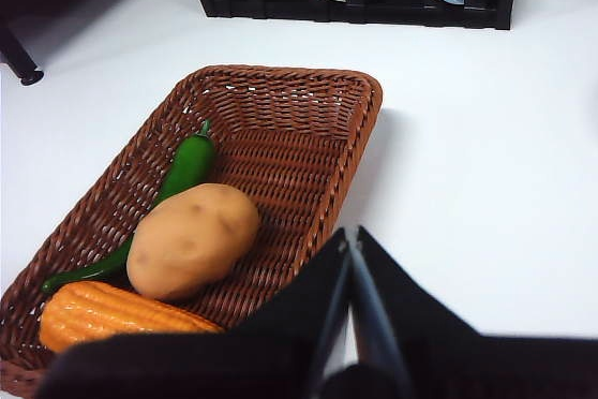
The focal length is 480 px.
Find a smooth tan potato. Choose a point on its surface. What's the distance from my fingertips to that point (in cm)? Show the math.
Where the fingertips would meet: pixel (355, 262), depth ~ 12.3 cm
Smooth tan potato: pixel (194, 236), depth ~ 30.8 cm
Ahead = object depth - fingertip depth = 30.8 - 12.3 = 18.5 cm
Right of the fingertips ~ -10.1 cm
Down from the fingertips ~ 2.8 cm
Distance = sqrt(ahead**2 + right**2 + down**2) = sqrt(18.5**2 + (-10.1)**2 + 2.8**2) = 21.3 cm
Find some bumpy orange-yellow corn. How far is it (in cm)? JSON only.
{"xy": [87, 311], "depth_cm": 28.4}
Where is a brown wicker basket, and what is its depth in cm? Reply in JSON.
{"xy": [292, 129], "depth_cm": 45.3}
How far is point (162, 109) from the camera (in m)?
0.422
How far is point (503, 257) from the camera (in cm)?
34.3
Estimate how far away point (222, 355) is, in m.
0.054
